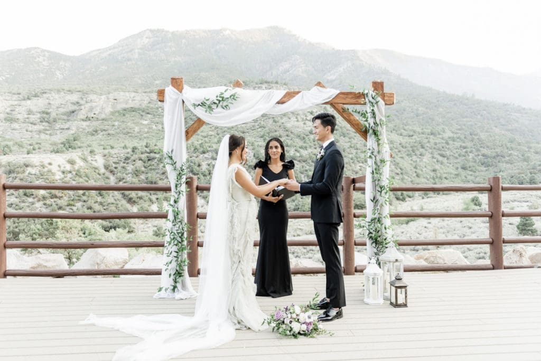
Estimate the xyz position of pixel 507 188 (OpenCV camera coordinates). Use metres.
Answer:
(3.35, 0.12, 5.84)

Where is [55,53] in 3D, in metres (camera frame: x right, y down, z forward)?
(-22.60, -13.34, 43.47)

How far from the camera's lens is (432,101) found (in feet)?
112

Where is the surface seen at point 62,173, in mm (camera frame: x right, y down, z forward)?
(-8855, -281, 17641)

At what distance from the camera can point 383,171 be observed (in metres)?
5.23

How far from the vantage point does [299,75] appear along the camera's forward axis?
39750 mm

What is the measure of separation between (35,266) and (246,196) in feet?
15.4

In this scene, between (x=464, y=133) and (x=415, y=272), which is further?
(x=464, y=133)

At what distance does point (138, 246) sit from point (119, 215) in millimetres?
509

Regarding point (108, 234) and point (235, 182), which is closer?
point (235, 182)

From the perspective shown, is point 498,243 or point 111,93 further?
point 111,93

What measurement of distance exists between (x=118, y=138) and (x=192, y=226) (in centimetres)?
2006

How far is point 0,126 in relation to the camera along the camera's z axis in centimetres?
2477

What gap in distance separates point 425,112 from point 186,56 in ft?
86.1

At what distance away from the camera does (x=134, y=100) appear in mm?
29094

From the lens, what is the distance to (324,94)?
202 inches

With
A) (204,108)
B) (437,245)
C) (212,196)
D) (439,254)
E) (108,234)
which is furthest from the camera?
(108,234)

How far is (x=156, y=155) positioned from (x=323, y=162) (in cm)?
1752

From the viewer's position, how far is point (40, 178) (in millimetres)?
17109

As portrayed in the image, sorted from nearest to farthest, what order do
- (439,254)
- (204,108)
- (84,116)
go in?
(204,108) < (439,254) < (84,116)

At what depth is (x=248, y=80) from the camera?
98.9 feet

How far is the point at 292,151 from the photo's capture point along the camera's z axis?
64.3 ft

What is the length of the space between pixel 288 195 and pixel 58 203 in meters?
13.5
